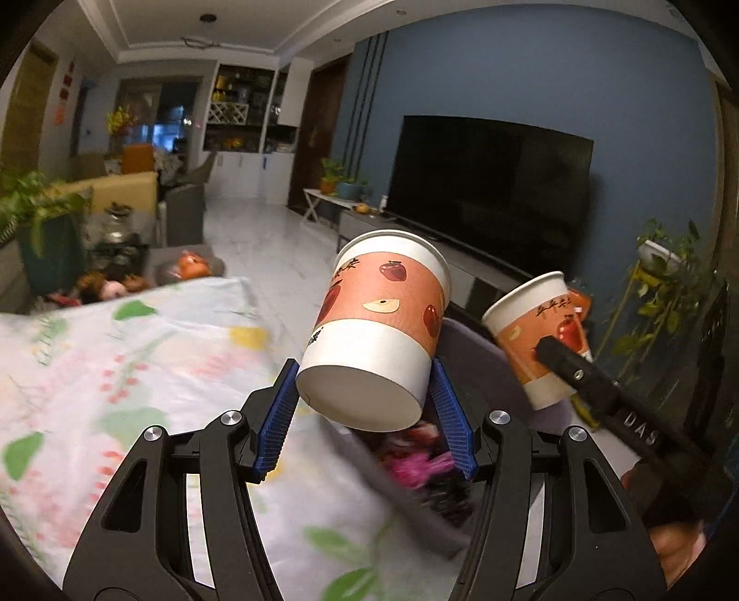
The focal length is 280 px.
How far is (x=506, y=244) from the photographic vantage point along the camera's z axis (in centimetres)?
143.1

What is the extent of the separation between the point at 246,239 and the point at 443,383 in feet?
8.62

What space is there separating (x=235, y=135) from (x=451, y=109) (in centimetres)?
366.4

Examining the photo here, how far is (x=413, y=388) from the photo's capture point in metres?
0.09

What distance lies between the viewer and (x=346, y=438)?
0.639 feet

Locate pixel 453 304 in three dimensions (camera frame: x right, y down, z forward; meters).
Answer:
(0.464, 0.046, 1.471)

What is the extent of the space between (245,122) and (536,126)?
432.4 cm

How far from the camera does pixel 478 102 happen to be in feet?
4.84

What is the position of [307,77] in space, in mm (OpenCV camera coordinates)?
(-907, -3328, 3291)

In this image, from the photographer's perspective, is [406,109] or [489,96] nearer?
[489,96]

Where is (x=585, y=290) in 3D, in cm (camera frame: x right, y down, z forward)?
(103.7, -2.5, 104.5)

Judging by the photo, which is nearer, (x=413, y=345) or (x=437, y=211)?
(x=413, y=345)

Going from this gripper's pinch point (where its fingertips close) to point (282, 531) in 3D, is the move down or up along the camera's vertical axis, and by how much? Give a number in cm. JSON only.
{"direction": "down", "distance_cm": 12.6}

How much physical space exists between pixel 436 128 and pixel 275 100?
346.7 centimetres

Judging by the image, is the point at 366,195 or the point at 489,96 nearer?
the point at 489,96

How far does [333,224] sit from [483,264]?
189.3cm

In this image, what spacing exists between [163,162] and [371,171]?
90.94 inches

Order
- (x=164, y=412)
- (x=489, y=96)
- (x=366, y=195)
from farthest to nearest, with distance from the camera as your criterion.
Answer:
(x=366, y=195), (x=489, y=96), (x=164, y=412)

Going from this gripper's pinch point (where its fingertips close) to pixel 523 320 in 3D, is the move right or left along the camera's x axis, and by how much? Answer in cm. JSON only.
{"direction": "right", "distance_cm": 9.9}

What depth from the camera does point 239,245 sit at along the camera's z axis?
7.275 feet

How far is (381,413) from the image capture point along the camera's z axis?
10.4 cm

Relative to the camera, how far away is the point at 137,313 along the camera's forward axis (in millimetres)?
299

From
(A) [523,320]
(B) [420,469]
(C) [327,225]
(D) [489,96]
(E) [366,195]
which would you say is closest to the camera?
(A) [523,320]

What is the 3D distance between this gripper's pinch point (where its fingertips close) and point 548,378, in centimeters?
11.3

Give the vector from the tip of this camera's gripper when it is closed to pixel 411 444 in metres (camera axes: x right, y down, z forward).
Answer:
(0.070, 0.197, 0.263)

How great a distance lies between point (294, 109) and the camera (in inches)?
138.01

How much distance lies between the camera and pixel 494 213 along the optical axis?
1.46 meters
